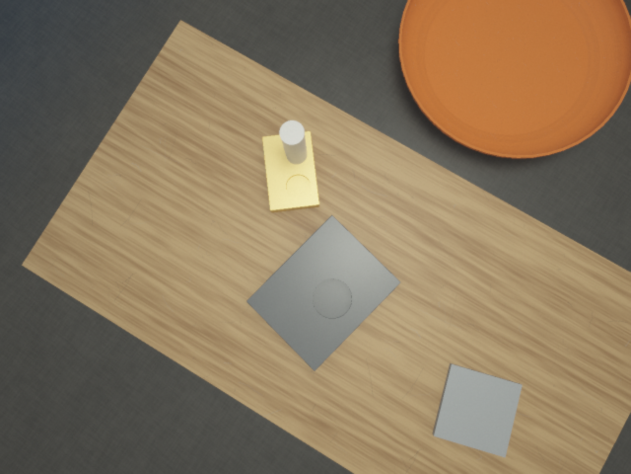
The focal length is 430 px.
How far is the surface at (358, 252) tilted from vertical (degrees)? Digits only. 90
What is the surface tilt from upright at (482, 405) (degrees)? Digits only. 90
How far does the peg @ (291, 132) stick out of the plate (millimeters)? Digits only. 61
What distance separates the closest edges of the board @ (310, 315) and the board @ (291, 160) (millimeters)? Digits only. 15
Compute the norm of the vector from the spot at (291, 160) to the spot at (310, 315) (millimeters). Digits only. 148
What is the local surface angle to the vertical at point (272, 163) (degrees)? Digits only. 90
